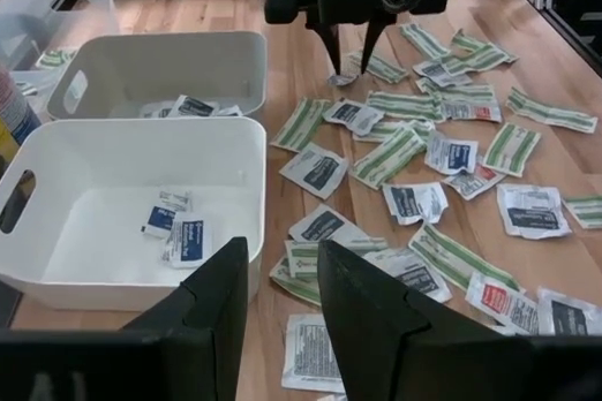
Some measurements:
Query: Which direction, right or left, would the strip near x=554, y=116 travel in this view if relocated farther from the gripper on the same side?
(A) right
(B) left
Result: A
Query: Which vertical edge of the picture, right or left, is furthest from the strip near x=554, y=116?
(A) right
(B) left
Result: B
